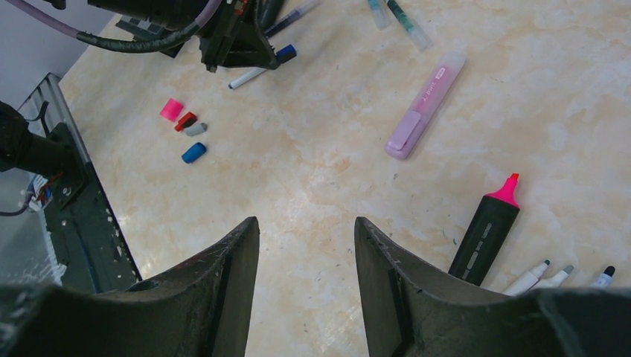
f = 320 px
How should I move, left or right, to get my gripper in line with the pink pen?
Right
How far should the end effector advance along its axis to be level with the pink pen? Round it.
0.15 m
